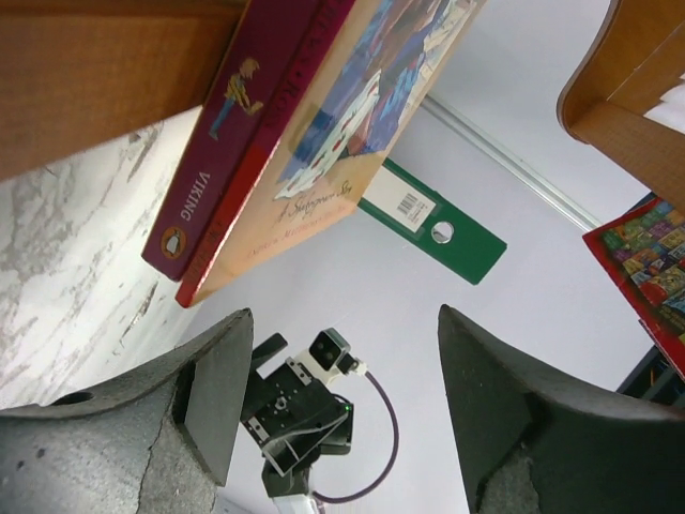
Q1. From this vantage point, how far off is pixel column 404, row 273? No need to be exact. Reply in plain English.
A1. About 897 mm.

Q2. From this vantage point, how far off is pixel column 130, row 322? No need to be exact. Reply in plain English.
A2. About 286 mm.

Q3. From this vantage point, how far off is pixel column 576, row 202? No need to be exact. Reply in plain English.
A3. About 865 mm.

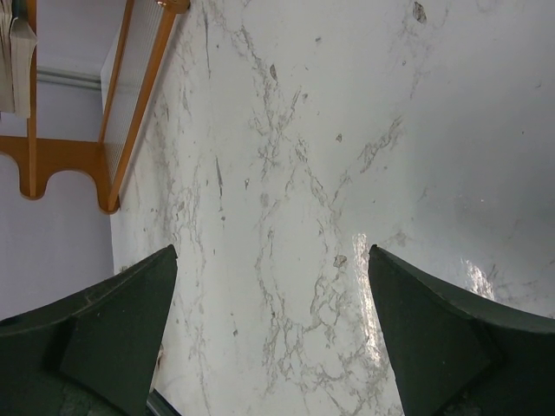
Q4. From this vantage point, how far off is pixel column 67, row 368? No need to be exact. Reply in plain English.
A4. About 72 mm.

Q5. From this vantage point, how far off is pixel column 327, row 294? No need to be exact. Reply in plain English.
A5. About 239 mm.

Q6. From this vantage point, how far off is pixel column 131, row 120? No need to be exact. Reply in plain English.
A6. About 571 mm.

